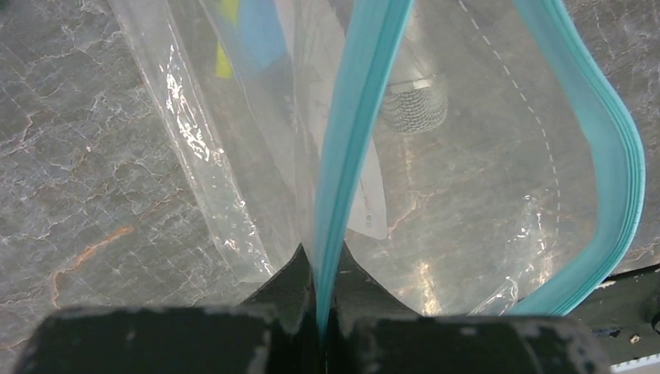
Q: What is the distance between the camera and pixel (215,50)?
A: 250 millimetres.
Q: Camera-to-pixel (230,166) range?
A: 283 millimetres.
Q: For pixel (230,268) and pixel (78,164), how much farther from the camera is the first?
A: 48 millimetres.
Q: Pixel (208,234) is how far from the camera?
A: 303 millimetres.
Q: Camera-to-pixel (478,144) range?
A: 298 millimetres.
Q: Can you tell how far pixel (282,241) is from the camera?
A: 313 millimetres.
